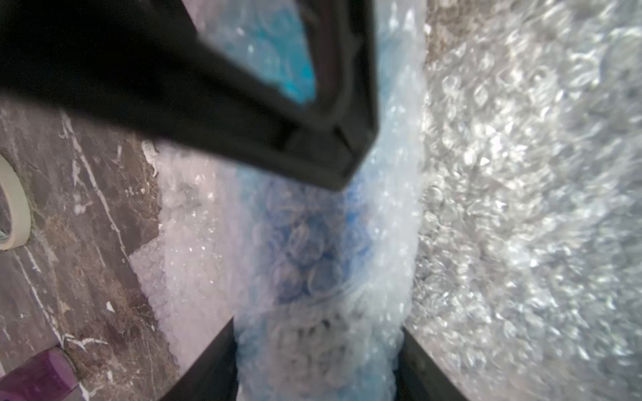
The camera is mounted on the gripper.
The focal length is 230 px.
horizontal and vertical TCP correction for the bubble wrap sheet located at <527, 318>: right by 9.3 centimetres and up by 0.1 centimetres
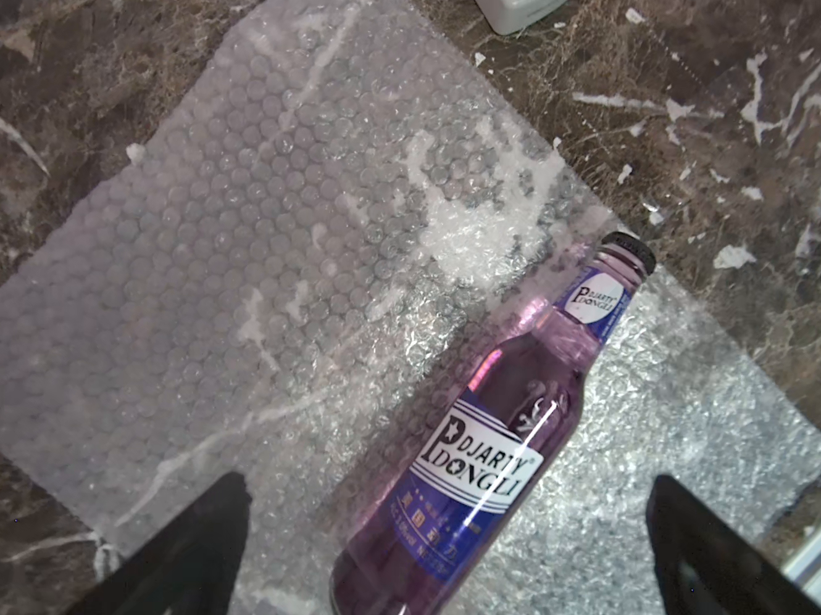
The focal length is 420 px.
horizontal and vertical TCP correction for the bottle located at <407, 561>: left by 1.6 centimetres and down by 10.1 centimetres
